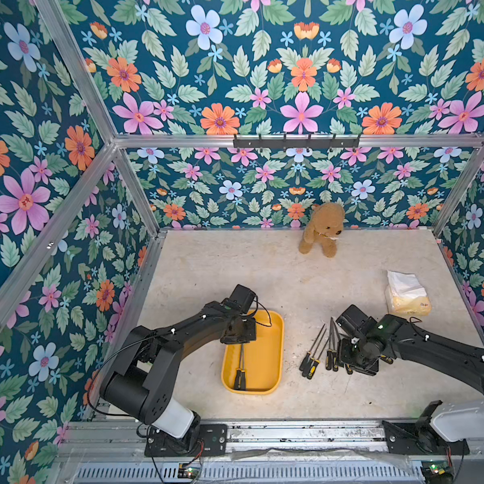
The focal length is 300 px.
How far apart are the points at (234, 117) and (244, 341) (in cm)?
66.9
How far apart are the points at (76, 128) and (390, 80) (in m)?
0.88
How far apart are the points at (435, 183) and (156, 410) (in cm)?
112.0
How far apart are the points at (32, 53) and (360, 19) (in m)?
0.77
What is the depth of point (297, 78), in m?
0.82
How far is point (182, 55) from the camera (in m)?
0.78
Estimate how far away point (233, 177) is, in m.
1.09
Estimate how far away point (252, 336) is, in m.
0.82
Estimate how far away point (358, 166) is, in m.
1.05
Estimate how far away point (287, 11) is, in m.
0.70
